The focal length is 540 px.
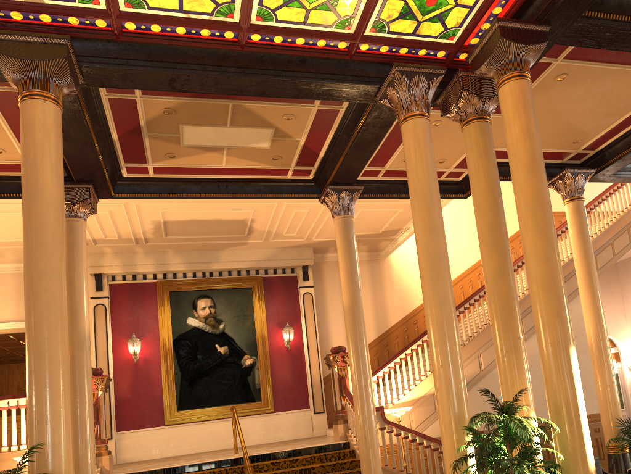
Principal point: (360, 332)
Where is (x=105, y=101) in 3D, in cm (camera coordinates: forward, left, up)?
(657, 313, 283)

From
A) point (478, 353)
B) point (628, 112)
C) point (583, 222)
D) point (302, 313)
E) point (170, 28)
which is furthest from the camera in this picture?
point (302, 313)

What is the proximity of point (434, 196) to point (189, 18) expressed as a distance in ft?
10.3

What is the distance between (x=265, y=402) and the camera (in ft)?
43.1

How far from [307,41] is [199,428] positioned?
9182 mm

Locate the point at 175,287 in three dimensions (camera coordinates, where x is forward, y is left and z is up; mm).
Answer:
(12975, 4418, 1096)

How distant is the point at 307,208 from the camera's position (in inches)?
439

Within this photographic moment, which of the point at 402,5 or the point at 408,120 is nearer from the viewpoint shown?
the point at 402,5

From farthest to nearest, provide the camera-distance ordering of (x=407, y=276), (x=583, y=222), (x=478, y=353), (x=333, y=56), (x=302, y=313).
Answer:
1. (x=407, y=276)
2. (x=302, y=313)
3. (x=478, y=353)
4. (x=583, y=222)
5. (x=333, y=56)

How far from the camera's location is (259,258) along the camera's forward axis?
43.8 ft

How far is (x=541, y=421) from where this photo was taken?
16.2ft

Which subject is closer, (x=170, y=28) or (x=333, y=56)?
(x=170, y=28)

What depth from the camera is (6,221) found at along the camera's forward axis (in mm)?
9952

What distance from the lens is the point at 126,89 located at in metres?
5.95

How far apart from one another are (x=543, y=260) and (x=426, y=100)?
7.96ft

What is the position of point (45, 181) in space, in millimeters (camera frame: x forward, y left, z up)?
(4944, 2897, 1396)

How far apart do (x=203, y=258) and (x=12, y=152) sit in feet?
18.4

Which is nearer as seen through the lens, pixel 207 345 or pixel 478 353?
pixel 478 353

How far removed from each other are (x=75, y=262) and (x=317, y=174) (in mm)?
4079

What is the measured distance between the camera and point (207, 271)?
43.5ft

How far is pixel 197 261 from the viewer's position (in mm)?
12893

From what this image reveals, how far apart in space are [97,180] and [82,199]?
35 cm

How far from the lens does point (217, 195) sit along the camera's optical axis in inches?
358
